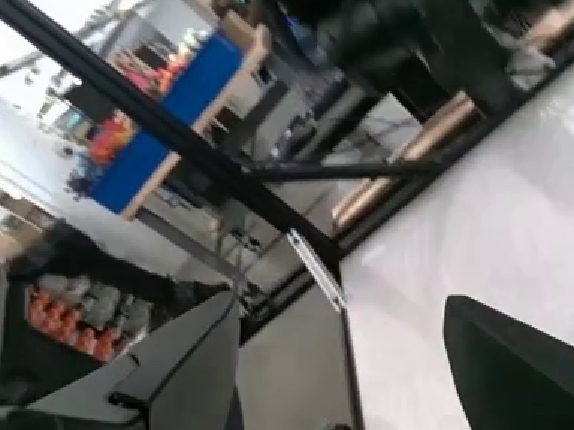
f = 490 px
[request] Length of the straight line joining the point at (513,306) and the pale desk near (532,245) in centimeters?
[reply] Around 7.8 centimeters
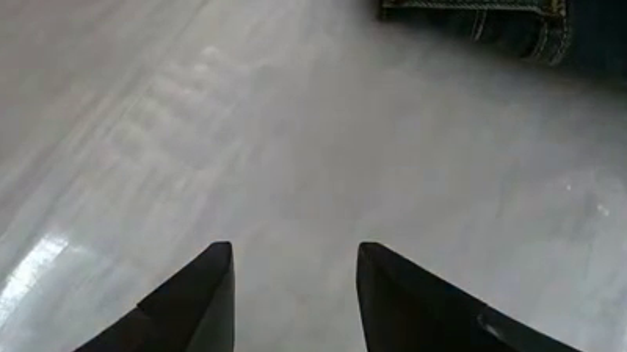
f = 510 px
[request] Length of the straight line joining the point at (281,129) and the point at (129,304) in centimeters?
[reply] Around 7.8 centimeters
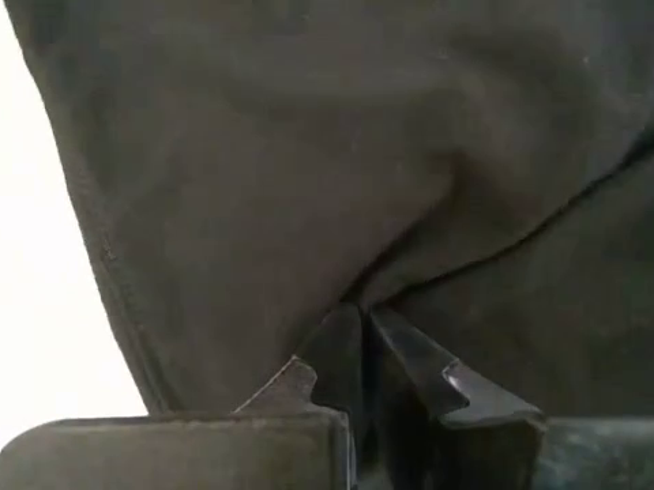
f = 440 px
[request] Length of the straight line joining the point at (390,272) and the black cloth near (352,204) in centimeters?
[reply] Around 1.9 centimeters
